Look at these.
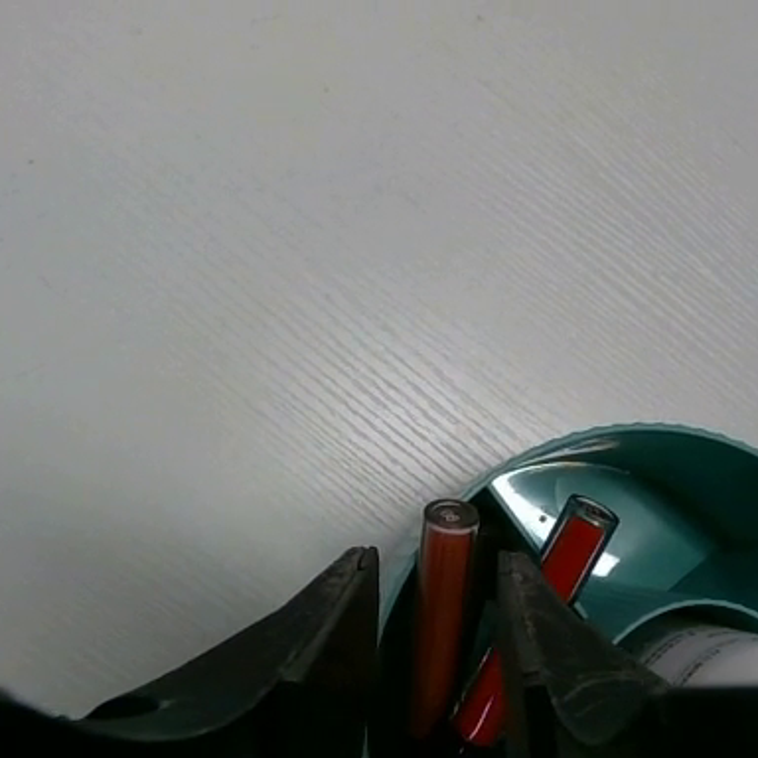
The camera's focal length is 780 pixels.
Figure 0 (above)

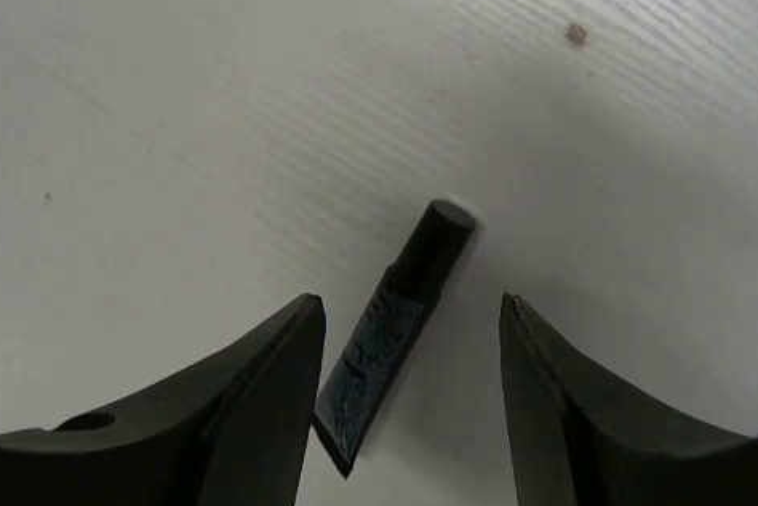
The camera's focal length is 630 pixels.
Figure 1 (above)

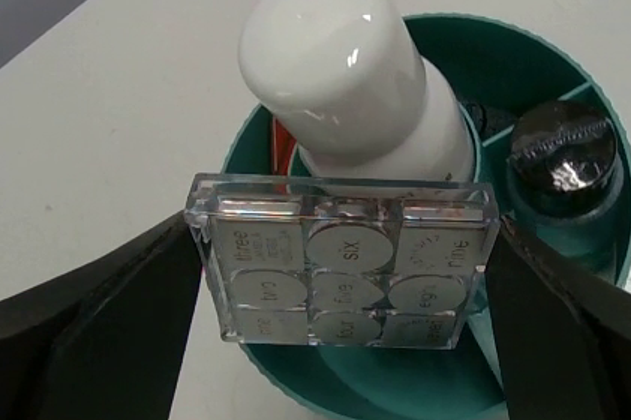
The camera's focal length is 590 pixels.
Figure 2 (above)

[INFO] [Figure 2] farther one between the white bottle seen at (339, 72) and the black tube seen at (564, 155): the black tube
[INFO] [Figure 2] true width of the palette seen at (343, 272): 6.8 cm
